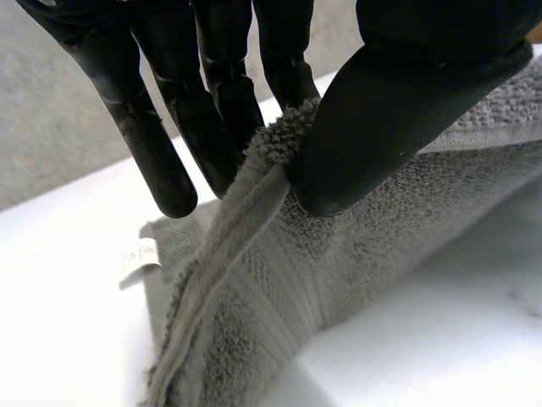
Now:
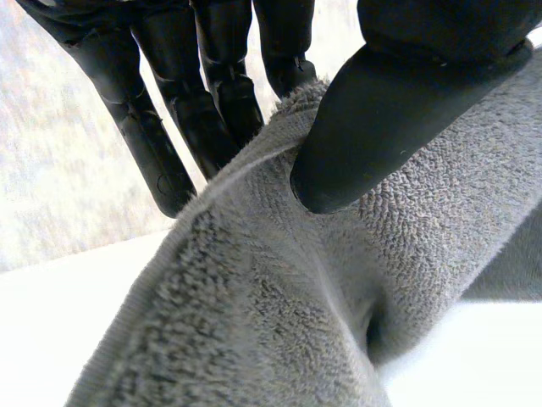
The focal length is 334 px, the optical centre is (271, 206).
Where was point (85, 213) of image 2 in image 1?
[12, 158]
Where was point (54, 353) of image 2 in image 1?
[18, 286]
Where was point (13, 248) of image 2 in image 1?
out of view
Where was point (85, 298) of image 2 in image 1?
[36, 237]
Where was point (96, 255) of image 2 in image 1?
[38, 200]
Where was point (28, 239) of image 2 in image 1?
out of view
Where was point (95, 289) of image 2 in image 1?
[45, 228]
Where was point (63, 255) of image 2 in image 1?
[1, 208]
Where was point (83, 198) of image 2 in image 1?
[4, 143]
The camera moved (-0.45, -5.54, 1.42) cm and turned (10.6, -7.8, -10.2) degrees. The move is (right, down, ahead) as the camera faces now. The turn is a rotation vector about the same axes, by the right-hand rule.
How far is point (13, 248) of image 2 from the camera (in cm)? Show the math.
Same point in image 1: out of view, so can't triangulate
Estimated depth ≈ 59.7 cm
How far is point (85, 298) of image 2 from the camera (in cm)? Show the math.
Same point in image 1: (36, 237)
Lens distortion: small
Corrected for the turn = (36, 237) rotated by (-10.6, 7.8, 10.2) degrees = (87, 259)
Shift in y = 259 - 298 = -39 px
Pixels from centre = 259 - 206 = 53 px
Depth = (focal length × move down - pixels from centre × move ahead) / shift = (334 × (-5.54) - 53 × 1.42) / (-39) = (-1850.36 - 75.26) / (-39) = -1925.62 / (-39) = 49.4 cm
